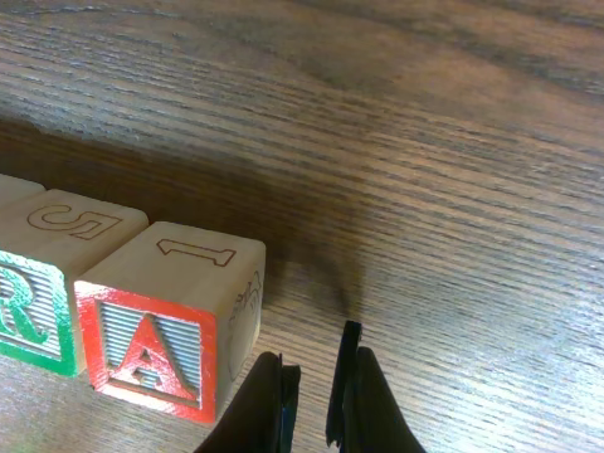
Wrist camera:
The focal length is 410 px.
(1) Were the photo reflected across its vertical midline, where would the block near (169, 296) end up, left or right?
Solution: right
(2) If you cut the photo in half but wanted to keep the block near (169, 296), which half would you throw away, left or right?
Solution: right
